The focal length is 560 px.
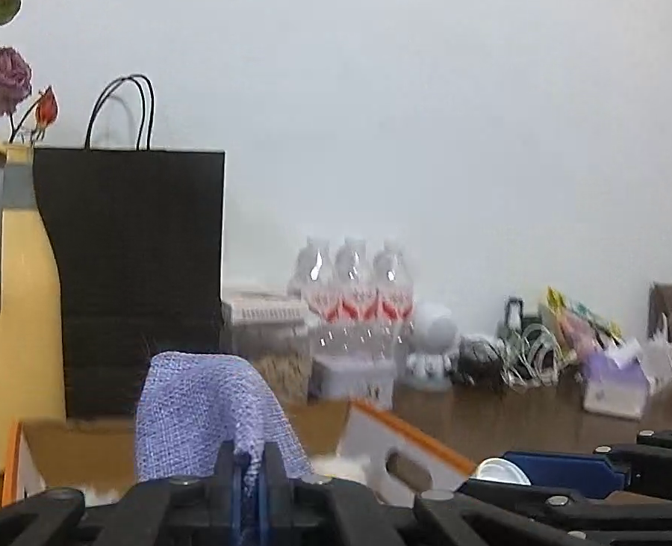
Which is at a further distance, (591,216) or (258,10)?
(591,216)

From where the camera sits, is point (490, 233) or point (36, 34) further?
point (490, 233)

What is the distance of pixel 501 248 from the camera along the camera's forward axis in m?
0.980

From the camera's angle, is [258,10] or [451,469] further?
[258,10]

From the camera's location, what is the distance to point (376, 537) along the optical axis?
79mm

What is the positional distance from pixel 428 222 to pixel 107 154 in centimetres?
51.9

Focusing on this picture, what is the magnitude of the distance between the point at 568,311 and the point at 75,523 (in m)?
1.059

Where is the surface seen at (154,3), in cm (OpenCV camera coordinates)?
(-24.0, -38.5, 69.1)

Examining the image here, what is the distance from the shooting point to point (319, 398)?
72.7 cm

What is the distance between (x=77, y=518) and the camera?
0.081 meters

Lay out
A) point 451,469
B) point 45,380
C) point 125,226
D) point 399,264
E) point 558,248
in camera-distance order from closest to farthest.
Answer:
1. point 451,469
2. point 45,380
3. point 125,226
4. point 399,264
5. point 558,248

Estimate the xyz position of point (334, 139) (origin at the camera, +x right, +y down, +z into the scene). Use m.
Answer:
(0.002, -0.201, 0.825)

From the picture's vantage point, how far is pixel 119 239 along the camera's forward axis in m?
0.606

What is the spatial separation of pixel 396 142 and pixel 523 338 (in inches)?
15.59

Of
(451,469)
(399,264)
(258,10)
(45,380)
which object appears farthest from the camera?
(399,264)

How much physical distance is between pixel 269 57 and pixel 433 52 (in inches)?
11.49

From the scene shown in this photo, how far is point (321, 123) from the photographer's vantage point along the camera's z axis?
2.669 feet

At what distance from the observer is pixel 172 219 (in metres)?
0.625

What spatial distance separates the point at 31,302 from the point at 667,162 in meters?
1.374

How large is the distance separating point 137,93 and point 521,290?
0.741 metres

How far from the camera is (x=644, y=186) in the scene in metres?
1.162

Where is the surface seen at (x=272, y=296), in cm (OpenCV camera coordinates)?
(-8.2, 2.9, 71.2)

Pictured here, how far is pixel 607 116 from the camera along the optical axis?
1.089 m
